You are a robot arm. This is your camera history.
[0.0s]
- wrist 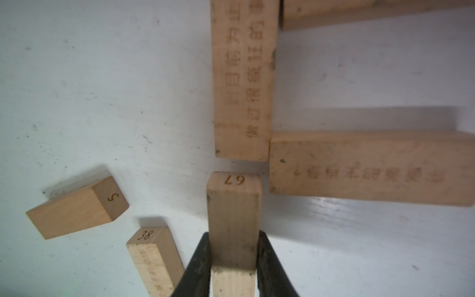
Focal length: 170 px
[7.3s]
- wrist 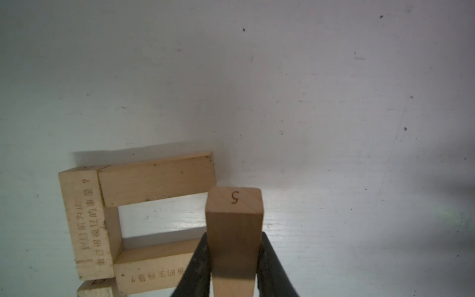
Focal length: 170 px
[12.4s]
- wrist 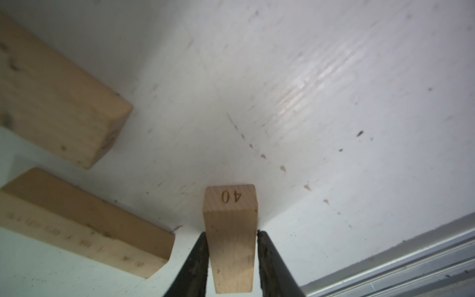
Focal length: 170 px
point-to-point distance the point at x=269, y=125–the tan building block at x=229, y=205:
3.7 cm.
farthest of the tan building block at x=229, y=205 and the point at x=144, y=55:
The tan building block at x=229, y=205.
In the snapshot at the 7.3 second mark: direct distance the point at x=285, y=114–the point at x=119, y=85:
12.0 cm.
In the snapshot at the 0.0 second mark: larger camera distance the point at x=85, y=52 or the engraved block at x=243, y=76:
The point at x=85, y=52.
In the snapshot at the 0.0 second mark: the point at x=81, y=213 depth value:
10.7 cm.
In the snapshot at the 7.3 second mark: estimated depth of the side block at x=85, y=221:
11.2 cm.
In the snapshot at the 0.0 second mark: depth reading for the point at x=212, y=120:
8.5 cm.
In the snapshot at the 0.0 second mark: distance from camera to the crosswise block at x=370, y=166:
6.6 cm.
